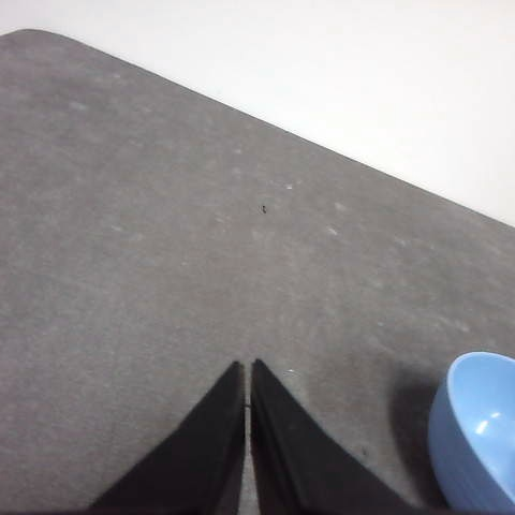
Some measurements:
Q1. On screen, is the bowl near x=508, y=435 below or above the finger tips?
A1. Below

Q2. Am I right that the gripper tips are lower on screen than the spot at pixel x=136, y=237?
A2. Yes

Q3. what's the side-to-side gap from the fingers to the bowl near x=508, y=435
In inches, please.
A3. Right 6.5 in

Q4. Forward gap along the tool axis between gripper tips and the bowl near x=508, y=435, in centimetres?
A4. 14.9 cm

